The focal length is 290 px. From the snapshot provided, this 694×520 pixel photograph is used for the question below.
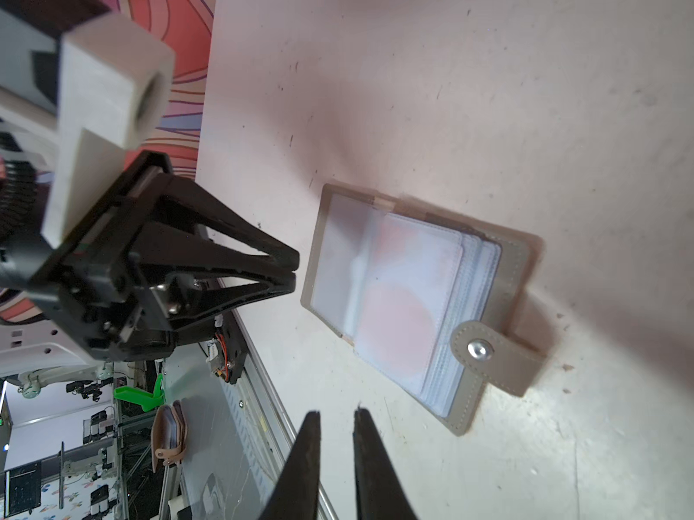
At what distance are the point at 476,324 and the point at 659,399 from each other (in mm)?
62

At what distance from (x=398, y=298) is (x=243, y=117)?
325mm

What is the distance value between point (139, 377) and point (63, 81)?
1.41m

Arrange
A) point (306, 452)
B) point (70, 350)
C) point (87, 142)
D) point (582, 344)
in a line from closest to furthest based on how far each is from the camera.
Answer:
point (306, 452)
point (87, 142)
point (582, 344)
point (70, 350)

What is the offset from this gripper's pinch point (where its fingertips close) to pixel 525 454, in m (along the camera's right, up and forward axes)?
(0.088, -0.035, 0.045)

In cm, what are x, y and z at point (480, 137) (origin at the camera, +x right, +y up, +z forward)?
(6.8, 5.9, 15.1)

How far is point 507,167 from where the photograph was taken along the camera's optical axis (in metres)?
0.14

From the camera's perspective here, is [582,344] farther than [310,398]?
No

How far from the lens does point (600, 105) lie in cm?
11.7

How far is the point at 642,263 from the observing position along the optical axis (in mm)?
109

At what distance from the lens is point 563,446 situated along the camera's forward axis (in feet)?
0.42

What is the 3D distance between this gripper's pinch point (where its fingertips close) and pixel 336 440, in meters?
0.18

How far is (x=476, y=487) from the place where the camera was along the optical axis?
15.7 cm

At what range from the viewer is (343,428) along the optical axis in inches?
9.33

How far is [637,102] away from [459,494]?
0.19 metres

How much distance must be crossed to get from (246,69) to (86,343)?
0.35 m

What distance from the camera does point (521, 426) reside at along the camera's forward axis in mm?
140

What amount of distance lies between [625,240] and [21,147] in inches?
9.35

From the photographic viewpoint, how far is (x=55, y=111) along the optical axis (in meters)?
0.09

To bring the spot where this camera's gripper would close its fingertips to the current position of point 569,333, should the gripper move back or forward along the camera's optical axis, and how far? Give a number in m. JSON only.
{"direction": "forward", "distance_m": 0.031}

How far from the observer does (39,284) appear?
0.11 meters

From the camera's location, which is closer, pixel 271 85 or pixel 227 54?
pixel 271 85

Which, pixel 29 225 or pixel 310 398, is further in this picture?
pixel 310 398

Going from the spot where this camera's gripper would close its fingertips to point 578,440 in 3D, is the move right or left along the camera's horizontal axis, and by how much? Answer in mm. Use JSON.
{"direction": "right", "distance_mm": 101}

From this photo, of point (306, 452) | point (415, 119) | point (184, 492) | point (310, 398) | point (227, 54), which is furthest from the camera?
point (184, 492)

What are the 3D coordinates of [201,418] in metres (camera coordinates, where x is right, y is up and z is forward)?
(-0.276, -0.281, 0.538)

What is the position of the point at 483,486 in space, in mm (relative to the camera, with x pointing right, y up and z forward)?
(71, -111, 154)
